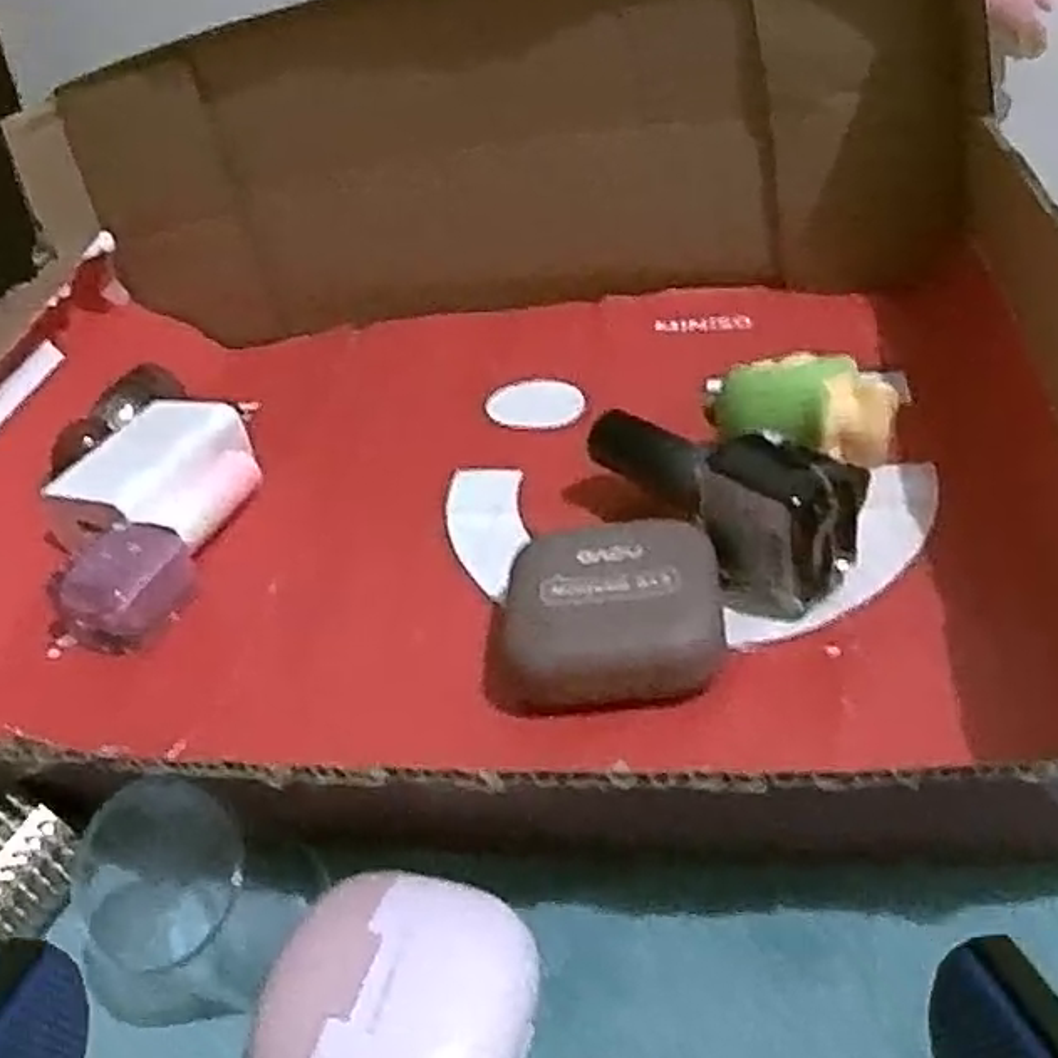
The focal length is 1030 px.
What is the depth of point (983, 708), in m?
0.199
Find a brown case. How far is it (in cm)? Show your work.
Pixel: (606, 614)
Opposite edges: (492, 626), (723, 606)
Size in the image = sqrt((723 - 492)^2 + (626 - 606)^2) = 232 px
True size ≈ 5.0 cm
Depth = focal length * true size / size in the image = 1030 * 5.0 / 232 = 22.2 cm
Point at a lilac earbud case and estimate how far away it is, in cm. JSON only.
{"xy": [391, 1021], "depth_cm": 15.5}
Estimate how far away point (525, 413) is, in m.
0.327
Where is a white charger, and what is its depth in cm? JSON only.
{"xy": [150, 477], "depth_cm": 29.8}
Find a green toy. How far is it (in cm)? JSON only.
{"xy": [793, 401], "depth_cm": 24.5}
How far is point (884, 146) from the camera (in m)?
0.311
